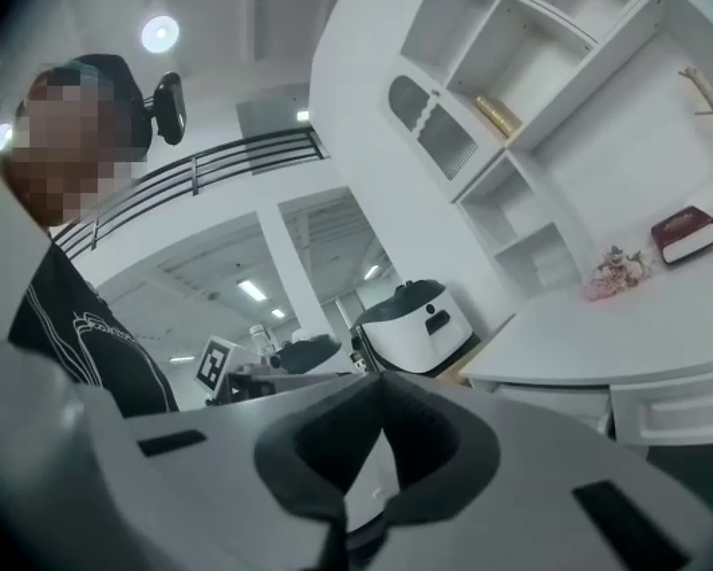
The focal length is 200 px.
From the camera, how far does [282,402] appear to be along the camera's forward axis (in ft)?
0.251

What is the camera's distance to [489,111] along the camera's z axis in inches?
17.96

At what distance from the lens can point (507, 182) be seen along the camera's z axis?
2.132ft

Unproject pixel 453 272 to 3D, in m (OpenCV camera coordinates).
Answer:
(0.627, -0.079, 1.215)

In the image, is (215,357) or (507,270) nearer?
(215,357)

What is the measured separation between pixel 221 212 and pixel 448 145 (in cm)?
190.7

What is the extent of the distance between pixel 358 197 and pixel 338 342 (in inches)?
60.93

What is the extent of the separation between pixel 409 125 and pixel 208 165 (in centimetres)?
253.6

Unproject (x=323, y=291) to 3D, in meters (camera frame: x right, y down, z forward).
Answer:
(-0.832, 0.154, 5.132)

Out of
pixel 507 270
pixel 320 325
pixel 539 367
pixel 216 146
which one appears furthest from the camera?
pixel 216 146

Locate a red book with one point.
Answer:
(685,233)

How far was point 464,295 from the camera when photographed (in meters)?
1.193

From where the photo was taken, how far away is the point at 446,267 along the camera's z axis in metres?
1.249

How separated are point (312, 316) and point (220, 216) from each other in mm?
1248

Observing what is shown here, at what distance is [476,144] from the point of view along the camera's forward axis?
0.495 meters

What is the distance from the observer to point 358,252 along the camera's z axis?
456.4 centimetres

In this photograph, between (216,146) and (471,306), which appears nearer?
(471,306)

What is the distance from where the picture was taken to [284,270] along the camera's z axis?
1.659 meters
